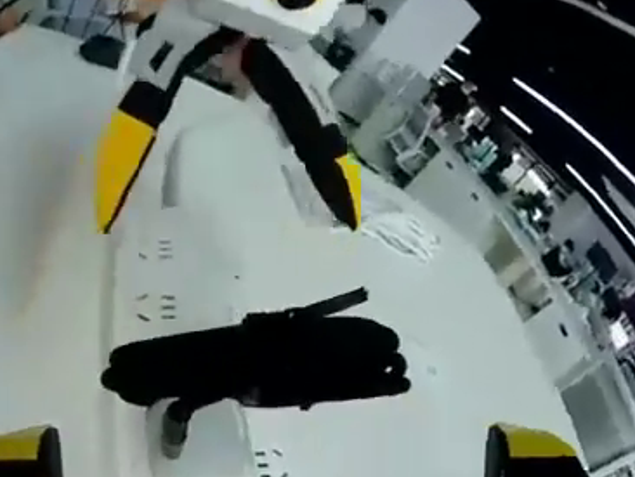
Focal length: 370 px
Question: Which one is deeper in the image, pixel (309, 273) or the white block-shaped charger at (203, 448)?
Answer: Pixel (309, 273).

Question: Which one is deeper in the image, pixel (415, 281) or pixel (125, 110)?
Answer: Pixel (415, 281).

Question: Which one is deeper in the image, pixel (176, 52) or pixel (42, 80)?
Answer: Pixel (42, 80).

